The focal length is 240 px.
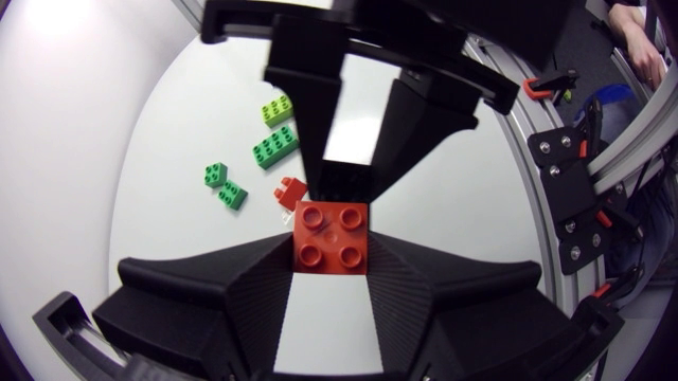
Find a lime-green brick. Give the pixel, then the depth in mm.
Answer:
(278, 109), 345 mm

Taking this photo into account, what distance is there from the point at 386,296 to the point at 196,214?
36.9 centimetres

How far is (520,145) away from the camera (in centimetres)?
20.9

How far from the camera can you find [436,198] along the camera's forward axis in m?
0.248

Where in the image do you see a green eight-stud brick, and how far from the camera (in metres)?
[274,147], 0.321 metres

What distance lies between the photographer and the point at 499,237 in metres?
0.207

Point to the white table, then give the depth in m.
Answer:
(159, 106), 0.557 m

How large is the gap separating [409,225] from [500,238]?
109 millimetres

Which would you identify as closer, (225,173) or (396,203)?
(396,203)

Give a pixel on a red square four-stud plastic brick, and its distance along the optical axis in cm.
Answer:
[329, 233], 10.0 cm

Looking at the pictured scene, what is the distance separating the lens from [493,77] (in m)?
0.094

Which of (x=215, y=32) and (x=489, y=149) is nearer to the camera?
(x=215, y=32)

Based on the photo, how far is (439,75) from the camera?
87mm

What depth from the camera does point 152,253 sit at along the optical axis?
35.6cm

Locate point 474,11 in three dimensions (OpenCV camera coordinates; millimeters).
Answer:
(26, -28, 29)

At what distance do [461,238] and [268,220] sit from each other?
23.5 centimetres

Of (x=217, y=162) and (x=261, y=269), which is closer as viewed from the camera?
(x=261, y=269)

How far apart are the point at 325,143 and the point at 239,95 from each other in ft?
1.272

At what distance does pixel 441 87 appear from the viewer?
0.089m

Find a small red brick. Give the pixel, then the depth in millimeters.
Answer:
(288, 191), 243 millimeters

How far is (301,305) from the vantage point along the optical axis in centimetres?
24.8

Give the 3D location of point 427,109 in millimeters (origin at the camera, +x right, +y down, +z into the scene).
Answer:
(41, -26, 91)
